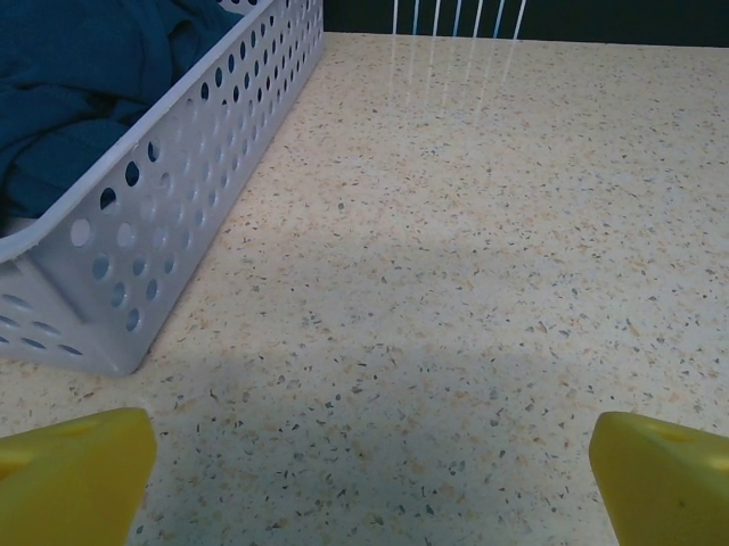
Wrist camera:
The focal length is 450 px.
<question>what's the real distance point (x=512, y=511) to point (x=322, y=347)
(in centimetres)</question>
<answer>9.1 centimetres.</answer>
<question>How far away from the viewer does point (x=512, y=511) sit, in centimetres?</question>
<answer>14.5 centimetres.</answer>
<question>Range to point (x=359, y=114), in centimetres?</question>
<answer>31.0 centimetres.</answer>
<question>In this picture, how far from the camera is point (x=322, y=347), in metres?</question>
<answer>0.185 metres.</answer>
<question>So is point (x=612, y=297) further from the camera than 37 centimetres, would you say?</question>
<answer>No.</answer>
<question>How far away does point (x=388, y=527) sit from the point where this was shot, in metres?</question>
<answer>0.142 metres.</answer>
